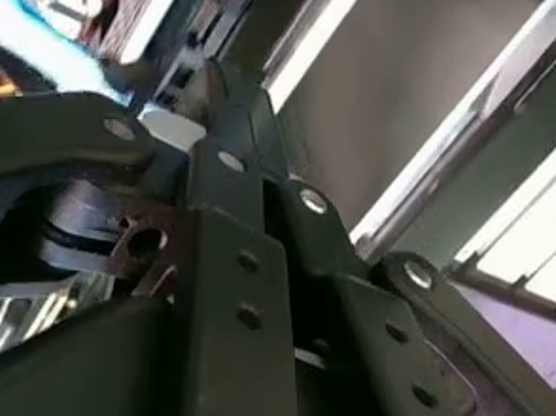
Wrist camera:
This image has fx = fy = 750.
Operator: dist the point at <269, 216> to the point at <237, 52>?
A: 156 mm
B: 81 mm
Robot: B
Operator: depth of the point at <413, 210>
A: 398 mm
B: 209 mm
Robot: B
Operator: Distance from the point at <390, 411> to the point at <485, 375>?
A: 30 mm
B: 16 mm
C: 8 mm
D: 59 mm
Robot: A
